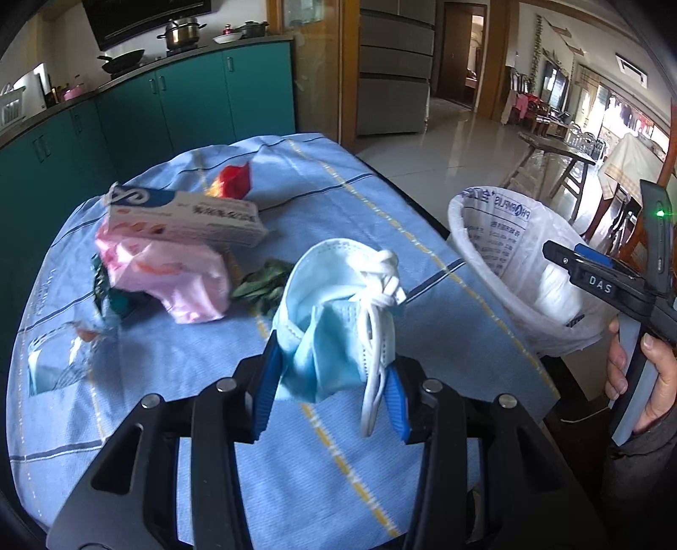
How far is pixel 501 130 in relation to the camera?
254.2 cm

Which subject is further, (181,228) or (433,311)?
(433,311)

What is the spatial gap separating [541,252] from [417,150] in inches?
60.96

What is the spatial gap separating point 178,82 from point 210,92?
9.01 inches

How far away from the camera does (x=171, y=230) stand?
16.0 cm

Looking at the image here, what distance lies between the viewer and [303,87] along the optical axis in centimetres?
130.0

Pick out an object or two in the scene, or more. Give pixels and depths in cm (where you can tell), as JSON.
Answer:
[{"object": "white box", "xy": [182, 216], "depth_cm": 16.5}, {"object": "red wrapper", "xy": [233, 180], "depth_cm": 22.7}, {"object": "clear plastic wrapper", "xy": [55, 360]}, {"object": "white printed bag", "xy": [499, 237], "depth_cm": 38.5}, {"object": "blue tablecloth", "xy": [322, 186], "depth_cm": 30.1}, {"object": "pink bag", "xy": [169, 275], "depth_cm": 14.4}]

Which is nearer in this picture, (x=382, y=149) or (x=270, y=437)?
(x=270, y=437)

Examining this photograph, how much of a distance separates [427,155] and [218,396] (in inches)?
73.69

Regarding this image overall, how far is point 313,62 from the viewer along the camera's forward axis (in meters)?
1.083

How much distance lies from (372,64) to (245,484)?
194.3cm

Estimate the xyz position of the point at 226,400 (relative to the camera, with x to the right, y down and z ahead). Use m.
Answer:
(-0.031, 0.039, 0.068)

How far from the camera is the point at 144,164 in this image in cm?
127.7

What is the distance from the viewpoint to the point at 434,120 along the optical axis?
2.313m

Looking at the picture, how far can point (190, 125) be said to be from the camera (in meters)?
1.271

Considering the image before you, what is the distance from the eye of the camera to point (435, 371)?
15.3 cm

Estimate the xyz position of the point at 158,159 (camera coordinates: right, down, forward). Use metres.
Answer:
(-1.095, -0.729, 1.312)

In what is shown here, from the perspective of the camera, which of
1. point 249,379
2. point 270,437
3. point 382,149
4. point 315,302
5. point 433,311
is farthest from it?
point 382,149
